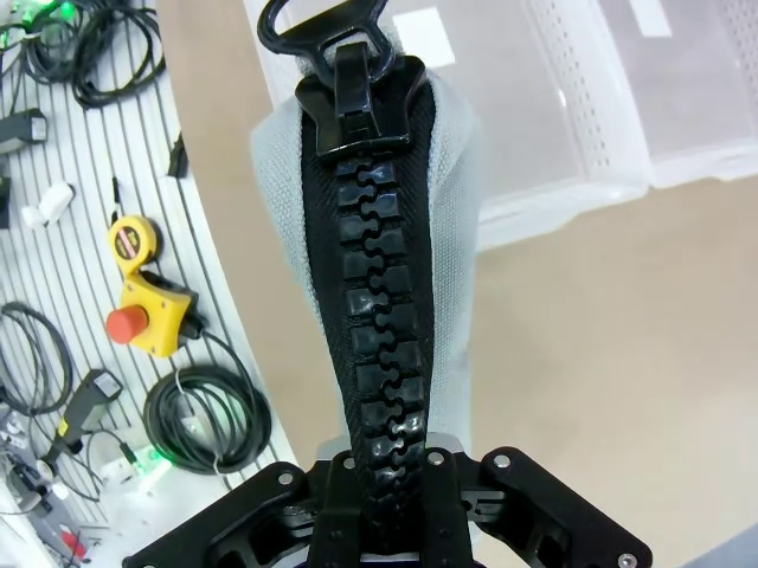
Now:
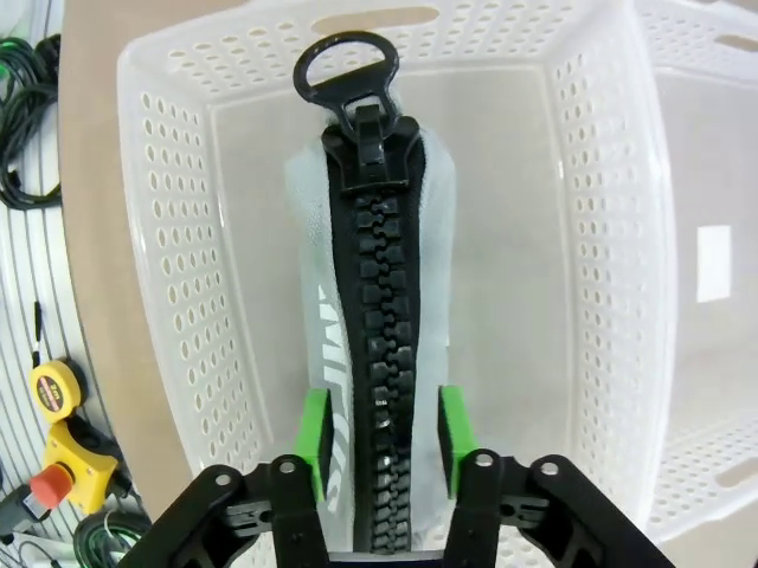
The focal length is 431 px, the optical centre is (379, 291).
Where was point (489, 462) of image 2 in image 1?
on the gripper
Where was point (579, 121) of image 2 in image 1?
out of view
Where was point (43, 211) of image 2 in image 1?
[118, 103]
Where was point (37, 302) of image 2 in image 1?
[114, 178]
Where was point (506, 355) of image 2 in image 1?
[501, 67]
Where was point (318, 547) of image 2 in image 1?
on the gripper
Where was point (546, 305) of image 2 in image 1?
[522, 33]
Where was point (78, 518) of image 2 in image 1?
[149, 392]
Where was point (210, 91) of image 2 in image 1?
out of view
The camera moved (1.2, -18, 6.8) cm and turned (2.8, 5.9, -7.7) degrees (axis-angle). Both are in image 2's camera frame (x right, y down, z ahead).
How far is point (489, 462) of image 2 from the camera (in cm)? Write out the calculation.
Match in image 1: it moves with the camera, so can't triangulate
Depth by eye ≈ 10.3 cm
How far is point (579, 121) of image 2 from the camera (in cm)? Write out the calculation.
Match in image 1: out of view, so can't triangulate
Depth by eye ≈ 19.3 cm
